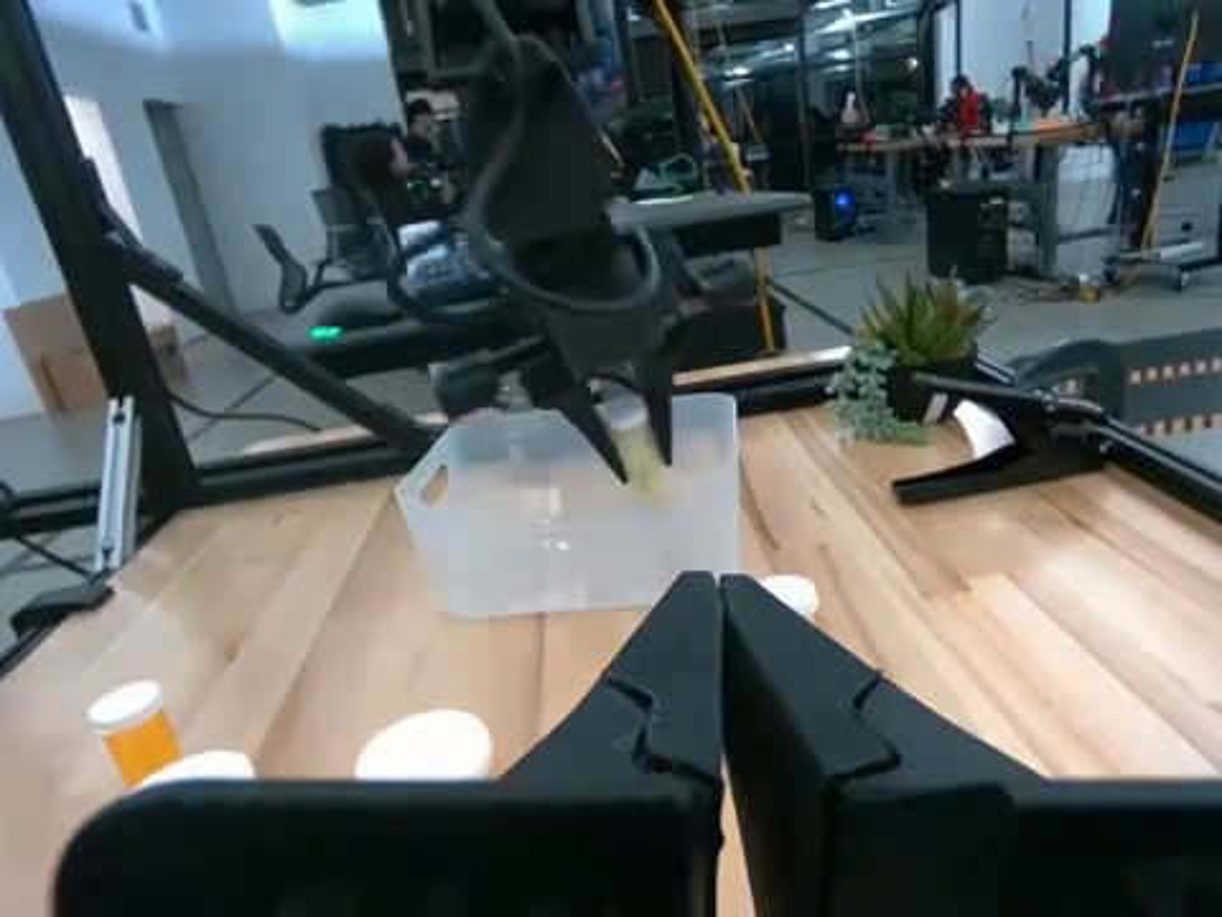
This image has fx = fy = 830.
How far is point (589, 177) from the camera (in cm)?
34.4
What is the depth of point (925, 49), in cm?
460.0
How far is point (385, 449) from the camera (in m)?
0.743
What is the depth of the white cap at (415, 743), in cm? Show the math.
Actual size ≈ 4.3 cm
Endpoints: (367, 743), (490, 743)
Size in the image = 490 - 367 = 123 px
Depth = focal length · actual size / size in the image = 830 · 4.3 / 123 = 29.0 cm
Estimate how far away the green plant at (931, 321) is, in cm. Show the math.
Actual size ≈ 9.5 cm
Endpoints: (864, 318), (989, 325)
Size in the image = √((989 - 864)² + (325 - 318)²) = 125 px
Depth = focal length · actual size / size in the image = 830 · 9.5 / 125 = 63.1 cm
